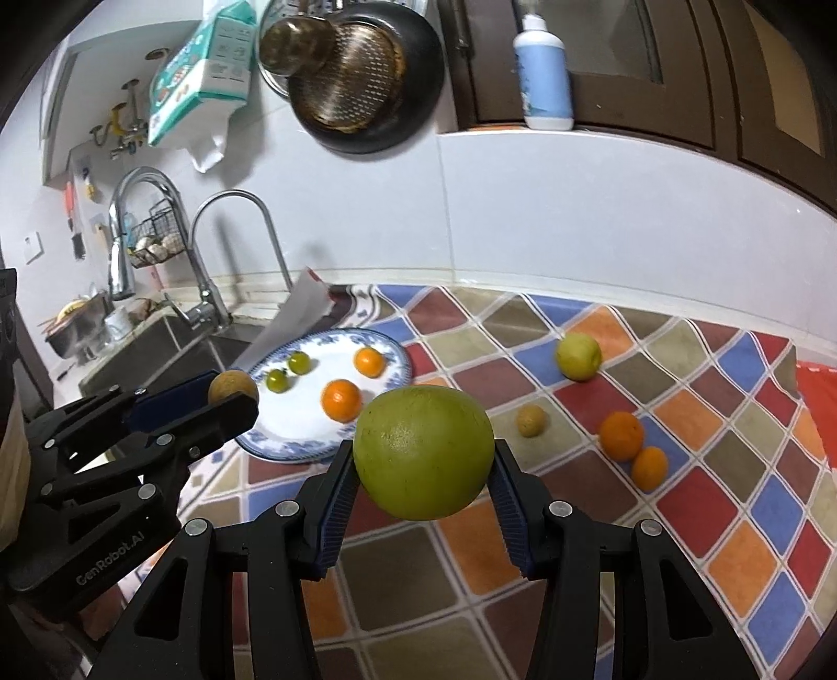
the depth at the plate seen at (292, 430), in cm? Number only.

30.0

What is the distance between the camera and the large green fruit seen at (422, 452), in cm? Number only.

9.1

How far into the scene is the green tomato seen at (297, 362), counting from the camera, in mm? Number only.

366

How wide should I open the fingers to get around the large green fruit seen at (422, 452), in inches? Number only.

1.8

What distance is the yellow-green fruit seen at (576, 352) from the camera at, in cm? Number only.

28.8

